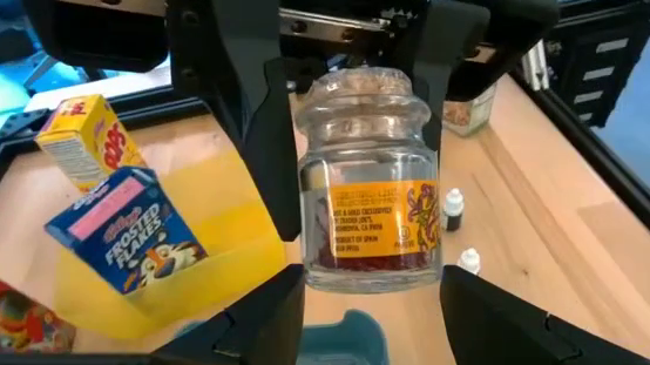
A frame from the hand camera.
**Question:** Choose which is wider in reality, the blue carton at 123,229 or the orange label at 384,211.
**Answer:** The blue carton.

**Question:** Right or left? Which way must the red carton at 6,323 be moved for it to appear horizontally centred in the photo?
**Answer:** Right.

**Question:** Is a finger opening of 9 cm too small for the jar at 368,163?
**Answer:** No.

